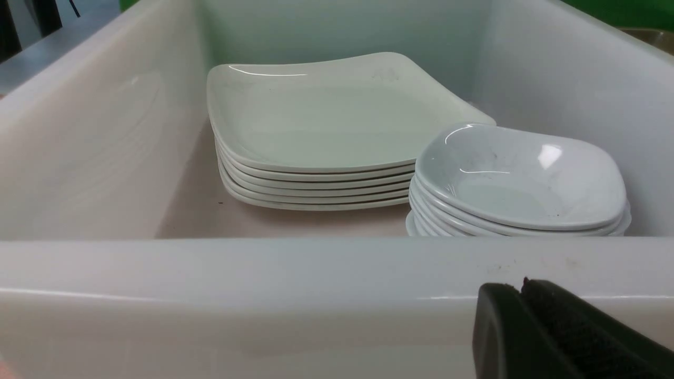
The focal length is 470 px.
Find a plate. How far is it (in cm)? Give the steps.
Pixel: (298, 113)
Edge pixels: (212, 124), (469, 104)
Size in the image = √((469 - 212)² + (124 - 104)²) = 258 px
Actual size ≈ 23.4 cm
Depth = focal length × actual size / size in the image = 470 × 23.4 / 258 = 42.6 cm
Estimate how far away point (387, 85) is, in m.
0.528
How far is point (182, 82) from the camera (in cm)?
44.9
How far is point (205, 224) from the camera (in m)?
0.400
